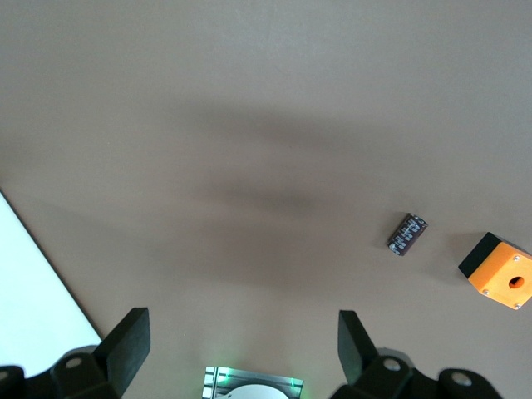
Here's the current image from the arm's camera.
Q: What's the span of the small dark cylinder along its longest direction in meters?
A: 0.063 metres
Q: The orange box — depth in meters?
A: 0.452 metres
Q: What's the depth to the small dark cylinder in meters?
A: 0.476 metres
